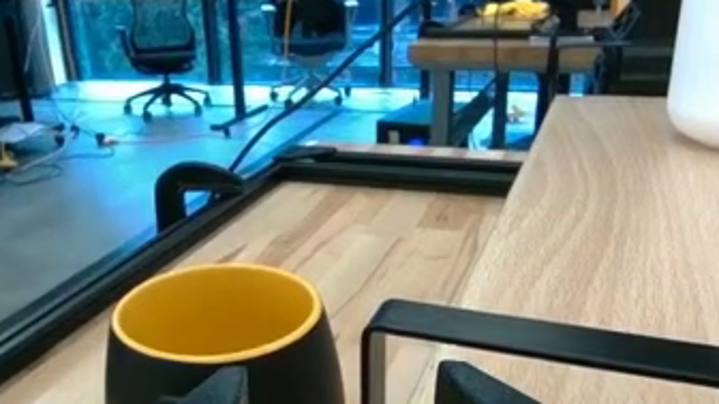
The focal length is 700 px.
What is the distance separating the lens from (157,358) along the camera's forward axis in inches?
9.61

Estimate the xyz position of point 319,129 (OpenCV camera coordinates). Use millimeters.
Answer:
(-256, -435, 4297)

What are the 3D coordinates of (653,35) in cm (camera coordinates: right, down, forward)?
(25.4, -14.4, 65.9)

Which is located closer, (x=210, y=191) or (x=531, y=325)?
(x=531, y=325)

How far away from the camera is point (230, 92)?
5273 mm

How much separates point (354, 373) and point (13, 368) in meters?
0.224

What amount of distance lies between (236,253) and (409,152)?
1.202 ft

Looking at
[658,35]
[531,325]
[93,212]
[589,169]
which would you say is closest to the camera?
[531,325]

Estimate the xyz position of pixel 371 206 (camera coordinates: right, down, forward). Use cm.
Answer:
(1.0, 0.6, 73.8)

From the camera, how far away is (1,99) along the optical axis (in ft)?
15.429

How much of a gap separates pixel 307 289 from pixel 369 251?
0.327 metres

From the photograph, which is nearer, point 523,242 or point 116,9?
point 523,242

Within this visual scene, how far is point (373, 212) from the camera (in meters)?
0.716

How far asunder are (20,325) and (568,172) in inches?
14.48

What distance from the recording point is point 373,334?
11.9 cm

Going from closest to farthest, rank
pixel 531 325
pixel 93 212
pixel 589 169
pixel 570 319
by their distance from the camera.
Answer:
pixel 531 325
pixel 570 319
pixel 589 169
pixel 93 212

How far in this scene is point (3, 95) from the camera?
15.442 feet

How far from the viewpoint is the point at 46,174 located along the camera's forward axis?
153.41 inches

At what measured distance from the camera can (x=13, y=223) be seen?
3.164m

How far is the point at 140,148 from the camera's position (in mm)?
4389

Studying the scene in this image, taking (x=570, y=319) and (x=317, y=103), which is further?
(x=317, y=103)

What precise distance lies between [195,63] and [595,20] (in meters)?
3.476

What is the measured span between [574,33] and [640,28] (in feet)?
5.320
